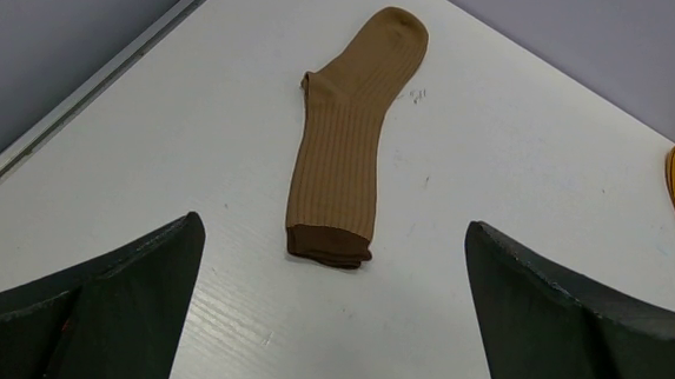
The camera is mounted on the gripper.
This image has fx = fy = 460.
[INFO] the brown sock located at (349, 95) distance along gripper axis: 27.8 cm
